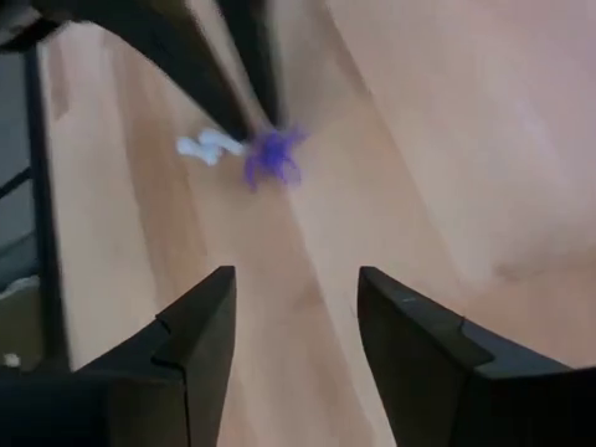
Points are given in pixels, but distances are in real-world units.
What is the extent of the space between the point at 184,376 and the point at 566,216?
0.121m

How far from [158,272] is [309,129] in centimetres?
9.5

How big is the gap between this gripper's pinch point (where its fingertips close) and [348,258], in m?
0.045

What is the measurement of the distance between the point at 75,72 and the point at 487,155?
0.802ft

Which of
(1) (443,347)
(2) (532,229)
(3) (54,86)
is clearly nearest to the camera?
(1) (443,347)

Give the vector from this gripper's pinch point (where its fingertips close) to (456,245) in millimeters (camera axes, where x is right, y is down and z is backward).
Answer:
(50, -11, -27)

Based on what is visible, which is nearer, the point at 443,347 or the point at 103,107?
the point at 443,347

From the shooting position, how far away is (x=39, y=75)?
0.266 metres

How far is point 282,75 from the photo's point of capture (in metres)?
0.180

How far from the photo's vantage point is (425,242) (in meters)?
0.141

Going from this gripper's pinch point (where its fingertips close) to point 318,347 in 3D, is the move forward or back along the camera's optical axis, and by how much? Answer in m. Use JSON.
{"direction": "forward", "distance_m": 0.039}

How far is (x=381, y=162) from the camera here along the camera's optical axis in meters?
0.153

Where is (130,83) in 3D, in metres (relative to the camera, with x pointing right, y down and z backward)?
(-0.095, -0.079, -0.223)

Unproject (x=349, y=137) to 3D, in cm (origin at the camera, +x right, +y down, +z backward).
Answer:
(2.0, -3.4, -16.1)

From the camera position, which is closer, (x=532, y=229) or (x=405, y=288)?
(x=405, y=288)

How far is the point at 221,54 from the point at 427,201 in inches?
4.92

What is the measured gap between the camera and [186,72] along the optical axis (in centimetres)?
13.7

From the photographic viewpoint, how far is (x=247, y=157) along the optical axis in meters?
0.178

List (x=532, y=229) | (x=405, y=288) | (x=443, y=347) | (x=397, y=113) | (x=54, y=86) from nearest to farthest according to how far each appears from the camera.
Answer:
(x=443, y=347)
(x=405, y=288)
(x=532, y=229)
(x=397, y=113)
(x=54, y=86)

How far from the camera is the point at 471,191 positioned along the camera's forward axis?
138 mm

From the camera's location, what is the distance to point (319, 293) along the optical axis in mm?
152

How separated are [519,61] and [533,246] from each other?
0.063 m

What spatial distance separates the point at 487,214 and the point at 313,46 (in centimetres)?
10.1

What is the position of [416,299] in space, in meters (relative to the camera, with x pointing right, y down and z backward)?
(0.025, 0.016, -0.087)

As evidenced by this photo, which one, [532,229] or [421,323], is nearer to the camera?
[421,323]

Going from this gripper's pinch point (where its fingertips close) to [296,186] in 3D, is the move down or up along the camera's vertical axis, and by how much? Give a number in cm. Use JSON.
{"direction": "up", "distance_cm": 3.3}

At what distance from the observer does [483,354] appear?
0.216ft
